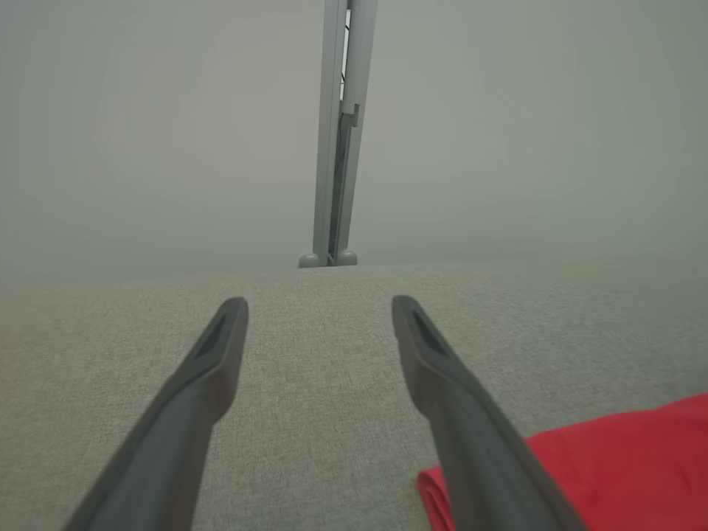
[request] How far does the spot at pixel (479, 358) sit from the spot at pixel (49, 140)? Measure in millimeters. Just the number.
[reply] 623
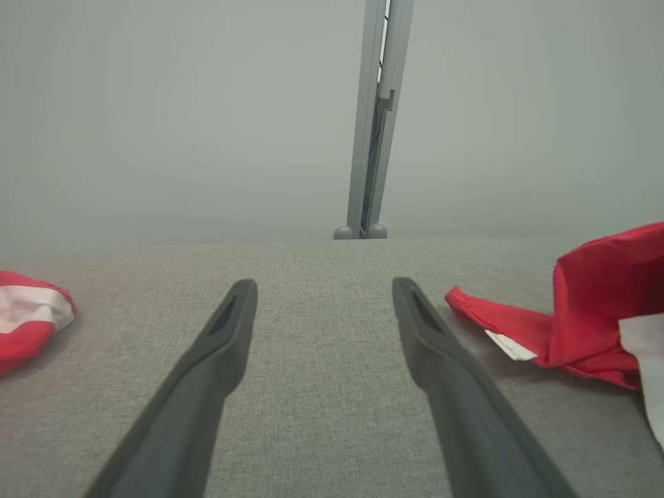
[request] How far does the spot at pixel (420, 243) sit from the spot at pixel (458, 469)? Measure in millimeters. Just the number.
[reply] 377
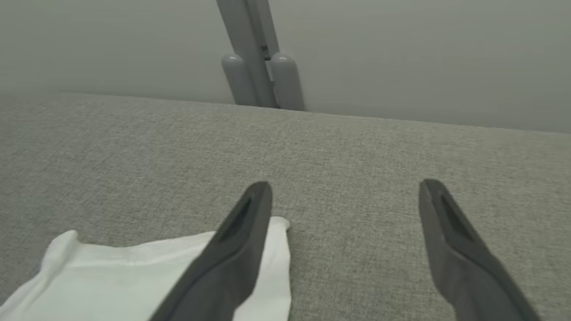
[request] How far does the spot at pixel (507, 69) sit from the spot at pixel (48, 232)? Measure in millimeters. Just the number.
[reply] 476
